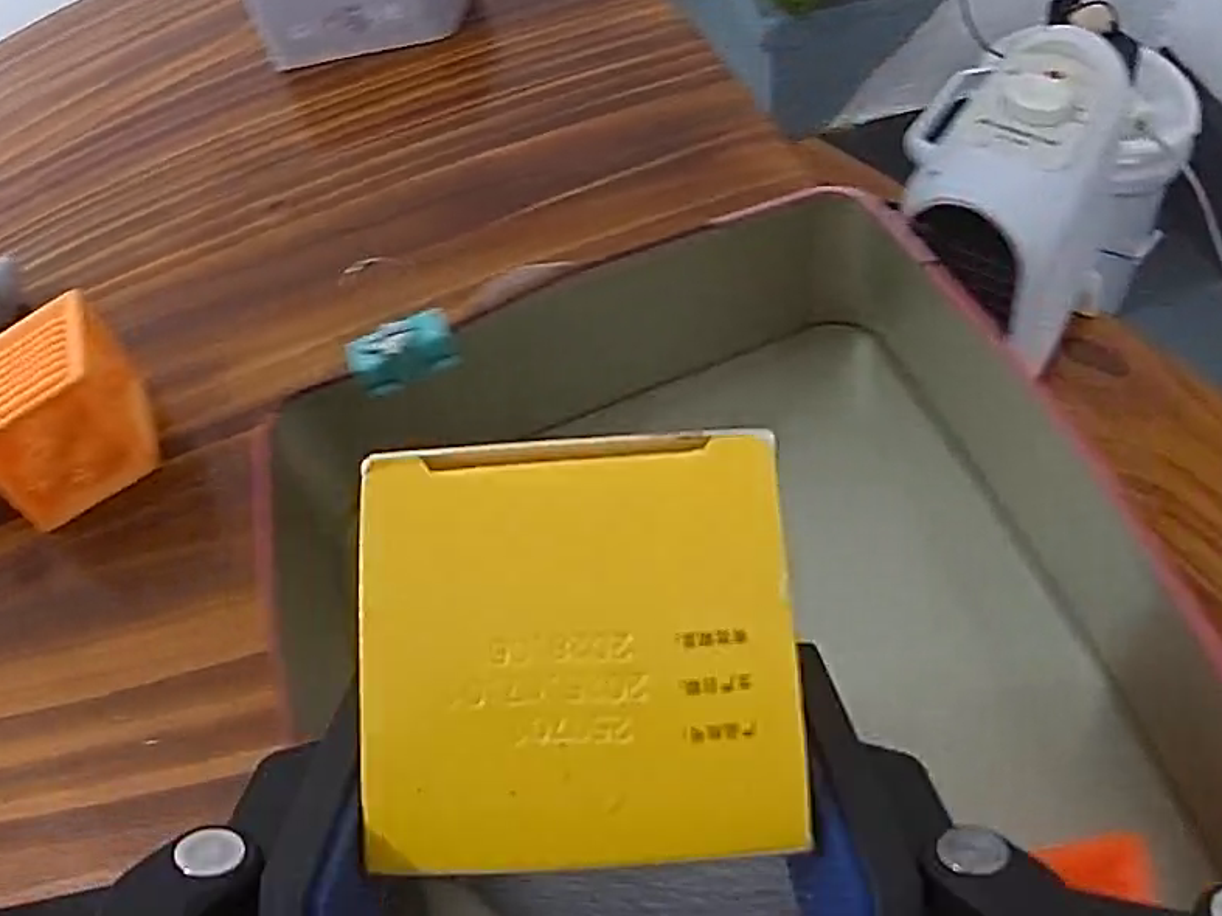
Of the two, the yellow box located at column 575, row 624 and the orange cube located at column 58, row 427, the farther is the orange cube.
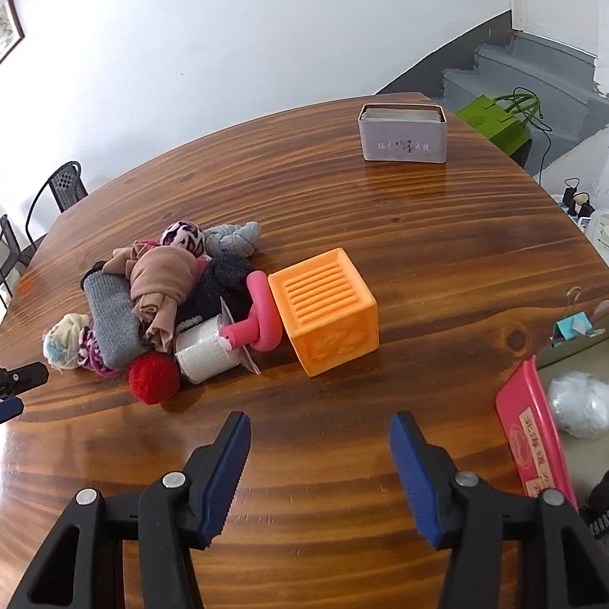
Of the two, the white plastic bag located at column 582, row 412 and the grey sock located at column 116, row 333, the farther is the grey sock.
